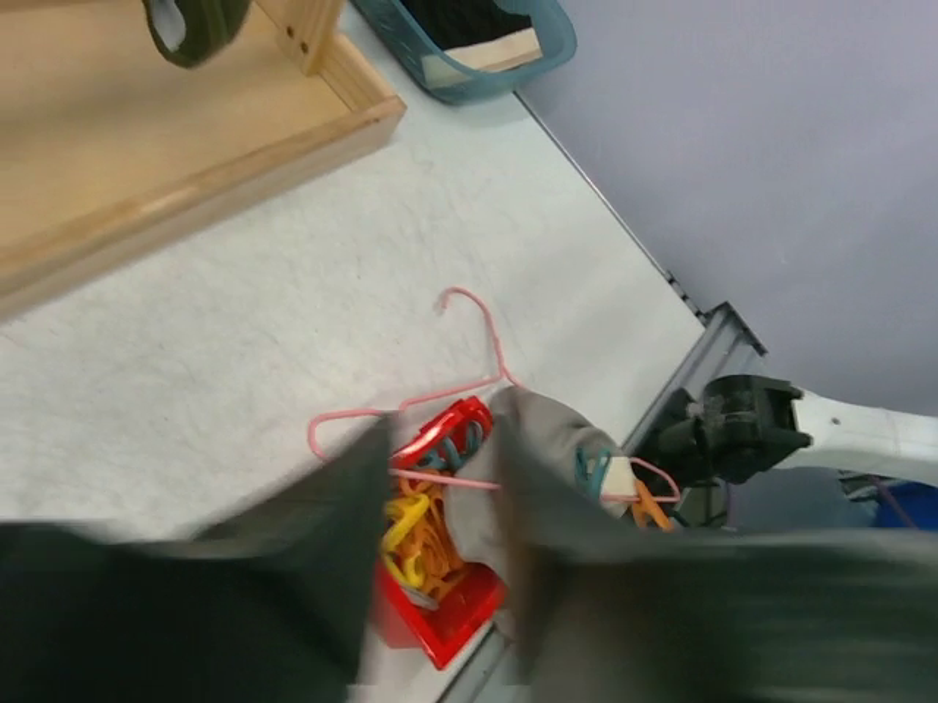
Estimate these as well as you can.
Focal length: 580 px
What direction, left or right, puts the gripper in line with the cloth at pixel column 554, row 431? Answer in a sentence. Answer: The lateral correction needed for the cloth at pixel column 554, row 431 is to the right.
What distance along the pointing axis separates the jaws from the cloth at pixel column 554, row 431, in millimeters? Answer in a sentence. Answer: Measured along the approach axis, the fingertips are short of the cloth at pixel column 554, row 431 by 168 millimeters.
